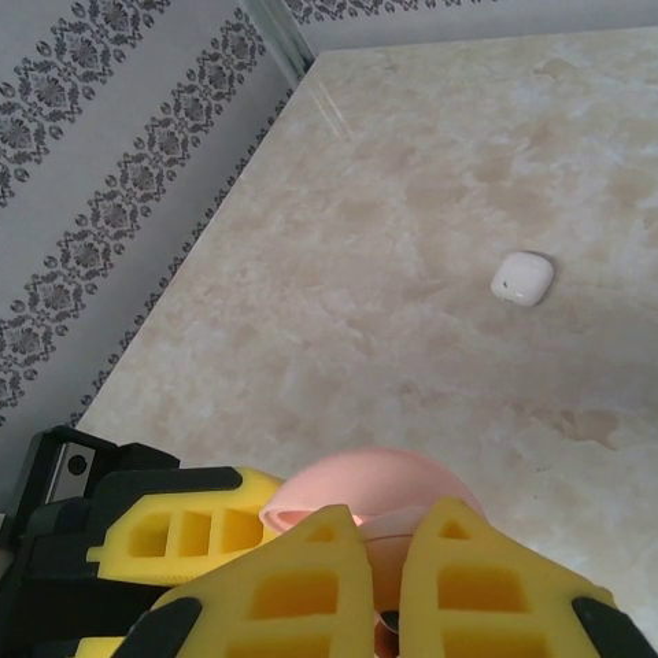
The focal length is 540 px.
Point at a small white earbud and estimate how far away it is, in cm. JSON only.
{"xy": [521, 278], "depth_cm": 44.0}
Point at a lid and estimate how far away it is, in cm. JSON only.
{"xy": [359, 485], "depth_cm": 10.0}
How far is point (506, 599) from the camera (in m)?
0.071
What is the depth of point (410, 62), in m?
0.683
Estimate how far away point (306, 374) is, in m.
0.508
